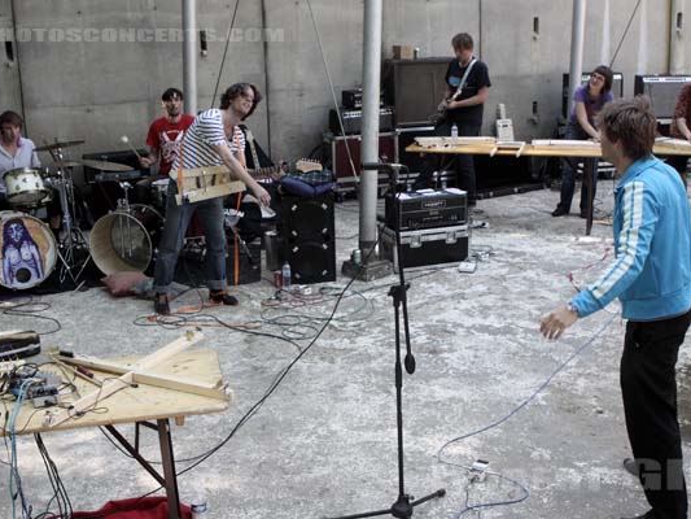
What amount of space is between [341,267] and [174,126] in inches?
77.7

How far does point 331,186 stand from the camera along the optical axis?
711cm

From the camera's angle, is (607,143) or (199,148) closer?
(607,143)

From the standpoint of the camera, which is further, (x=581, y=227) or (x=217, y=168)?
(x=581, y=227)

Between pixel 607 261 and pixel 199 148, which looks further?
pixel 607 261

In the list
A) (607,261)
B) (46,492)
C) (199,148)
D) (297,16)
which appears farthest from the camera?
(297,16)

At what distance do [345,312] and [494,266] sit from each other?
67.4 inches

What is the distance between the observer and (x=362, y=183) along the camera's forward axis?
752cm

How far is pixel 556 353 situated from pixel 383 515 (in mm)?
2184

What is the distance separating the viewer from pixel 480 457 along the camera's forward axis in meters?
4.11

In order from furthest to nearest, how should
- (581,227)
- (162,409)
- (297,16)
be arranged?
(297,16) → (581,227) → (162,409)

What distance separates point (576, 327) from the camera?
5922 millimetres

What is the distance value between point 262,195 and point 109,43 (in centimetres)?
443

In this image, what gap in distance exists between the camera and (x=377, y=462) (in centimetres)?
408

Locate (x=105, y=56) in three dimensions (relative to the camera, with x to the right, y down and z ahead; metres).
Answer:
(-2.55, -2.16, 9.53)

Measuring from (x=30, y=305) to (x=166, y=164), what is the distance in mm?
1844

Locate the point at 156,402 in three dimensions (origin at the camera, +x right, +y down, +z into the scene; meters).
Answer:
(-0.62, 0.47, 2.93)

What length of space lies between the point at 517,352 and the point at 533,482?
1.69m

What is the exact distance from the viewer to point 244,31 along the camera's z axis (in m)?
10.3

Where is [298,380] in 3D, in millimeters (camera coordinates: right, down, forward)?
(-266, 690, 5115)

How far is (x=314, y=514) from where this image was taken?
3.63 m

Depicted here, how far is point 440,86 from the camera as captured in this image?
421 inches

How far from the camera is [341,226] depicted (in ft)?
30.6
